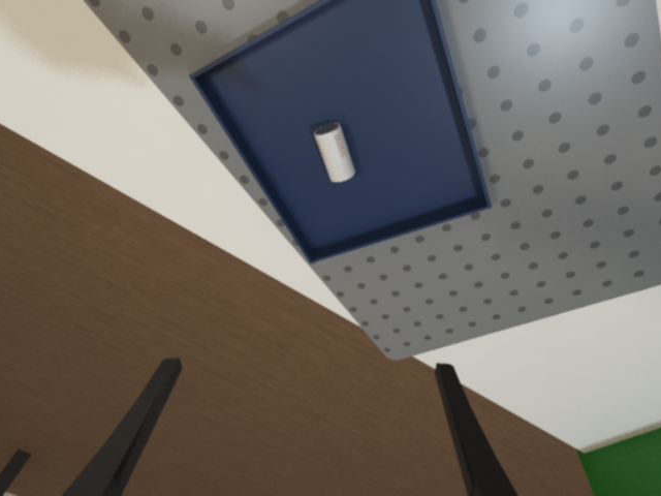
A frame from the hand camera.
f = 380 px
straight-line distance the battery at (335, 152) to the point at (629, 189): 0.295 m
lens-to-point at (276, 345) distance: 1.594 m
Distance (the tray at (375, 109), the point at (605, 370)): 0.505 m
the point at (202, 141) distance to camera: 0.395 m
the tray at (375, 109) range from camera: 0.351 m
range the point at (276, 345) to the point at (192, 445): 1.200 m
closer to camera (the battery at (335, 152) vs the point at (192, 445)): the battery at (335, 152)
the point at (629, 189) z distance from camera: 0.373 m
